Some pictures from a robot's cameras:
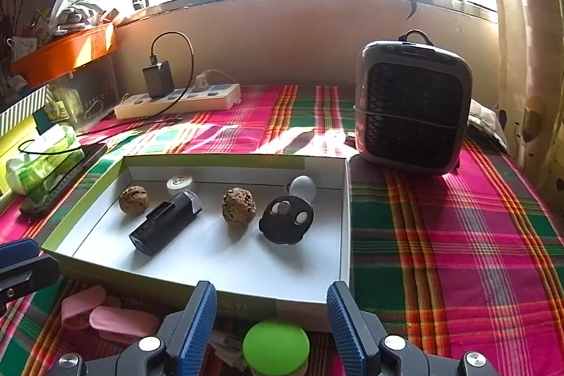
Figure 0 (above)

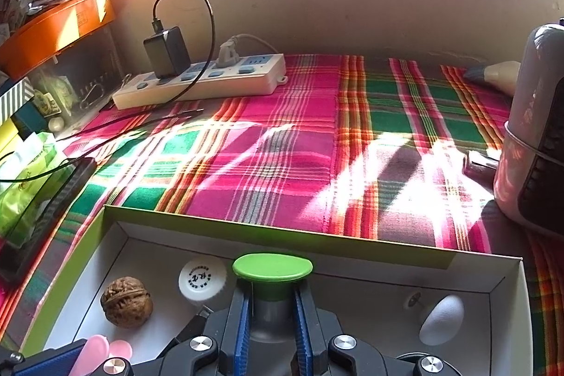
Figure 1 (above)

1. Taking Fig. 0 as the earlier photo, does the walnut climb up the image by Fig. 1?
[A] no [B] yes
[A]
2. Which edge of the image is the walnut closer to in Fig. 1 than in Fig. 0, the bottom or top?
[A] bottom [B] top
[A]
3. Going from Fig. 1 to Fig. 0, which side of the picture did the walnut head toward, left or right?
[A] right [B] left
[A]
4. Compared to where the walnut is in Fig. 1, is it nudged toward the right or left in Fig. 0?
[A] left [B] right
[B]
